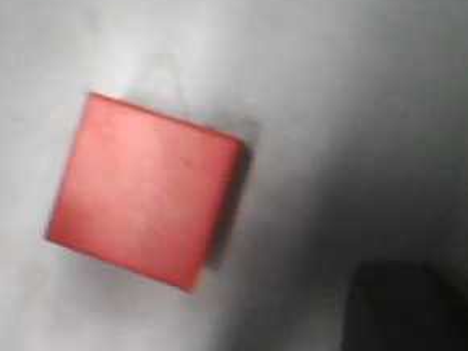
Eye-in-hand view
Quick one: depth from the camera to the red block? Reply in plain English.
Approximately 0.175 m.

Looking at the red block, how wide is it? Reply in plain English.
The red block: about 0.035 m.

